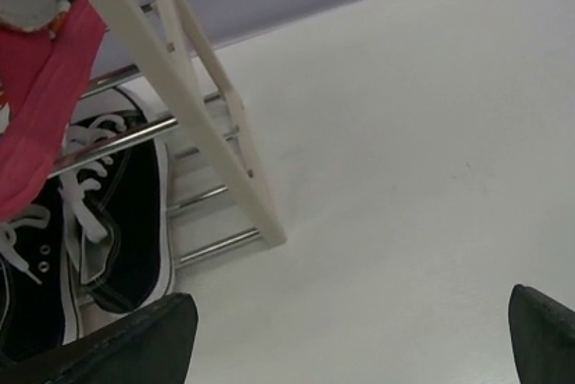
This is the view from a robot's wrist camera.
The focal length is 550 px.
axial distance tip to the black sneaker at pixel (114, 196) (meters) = 0.24
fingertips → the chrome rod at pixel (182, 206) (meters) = 0.43
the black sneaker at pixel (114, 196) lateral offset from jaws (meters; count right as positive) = -0.21
